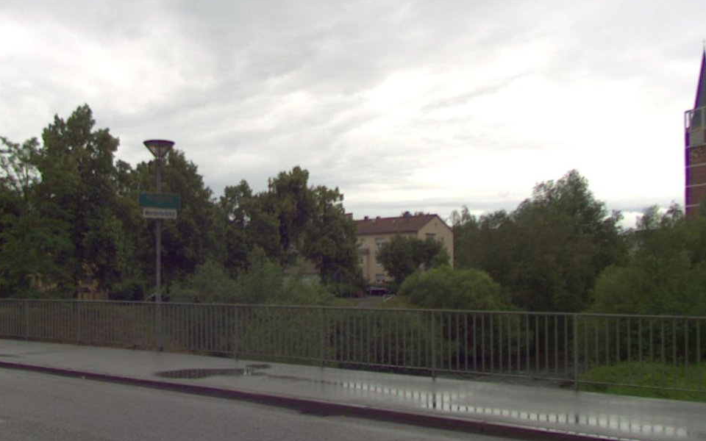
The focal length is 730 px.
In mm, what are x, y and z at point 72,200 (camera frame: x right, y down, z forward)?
(-18071, -1380, 45188)

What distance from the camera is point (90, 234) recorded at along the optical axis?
44.6 metres

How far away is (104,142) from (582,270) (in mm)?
46974

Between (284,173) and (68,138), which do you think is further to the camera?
(284,173)

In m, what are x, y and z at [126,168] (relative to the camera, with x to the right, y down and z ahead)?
(-15.46, -3.53, 48.63)

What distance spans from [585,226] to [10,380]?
3180 inches

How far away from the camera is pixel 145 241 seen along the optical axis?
53014mm

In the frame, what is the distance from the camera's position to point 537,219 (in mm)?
75272

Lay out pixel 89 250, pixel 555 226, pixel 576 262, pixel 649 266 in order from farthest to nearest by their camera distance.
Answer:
pixel 555 226, pixel 576 262, pixel 649 266, pixel 89 250

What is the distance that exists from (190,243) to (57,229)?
44.8ft

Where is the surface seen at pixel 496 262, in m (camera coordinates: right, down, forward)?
(13.32, 4.01, 74.96)

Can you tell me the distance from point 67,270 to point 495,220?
141ft

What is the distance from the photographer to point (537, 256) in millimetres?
71421

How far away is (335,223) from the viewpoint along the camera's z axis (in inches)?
3171

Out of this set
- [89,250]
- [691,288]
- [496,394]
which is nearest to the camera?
[496,394]

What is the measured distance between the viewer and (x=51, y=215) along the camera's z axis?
41.1 meters

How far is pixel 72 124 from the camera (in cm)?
4717

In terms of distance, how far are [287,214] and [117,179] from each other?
80.8 ft

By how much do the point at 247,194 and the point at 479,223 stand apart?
2277 centimetres

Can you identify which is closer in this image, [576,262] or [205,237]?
[205,237]

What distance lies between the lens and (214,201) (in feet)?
190

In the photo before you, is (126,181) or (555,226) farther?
(555,226)

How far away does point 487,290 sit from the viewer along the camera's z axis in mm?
63654
